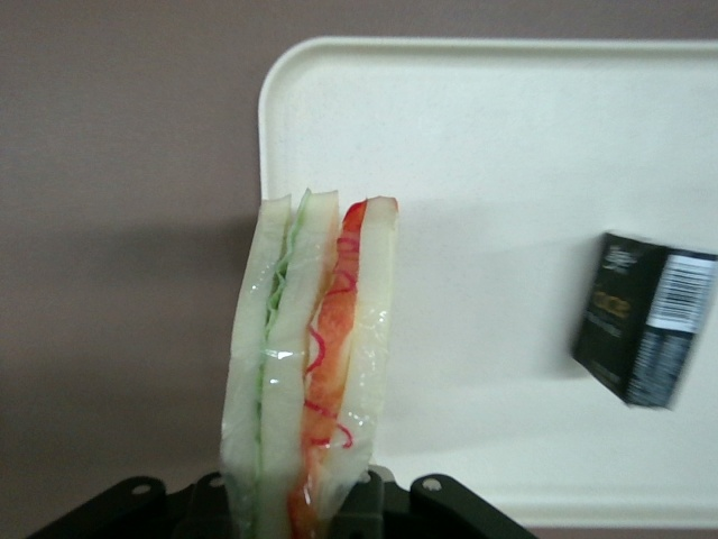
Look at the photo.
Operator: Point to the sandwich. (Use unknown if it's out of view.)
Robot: 310,372
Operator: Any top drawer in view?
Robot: no
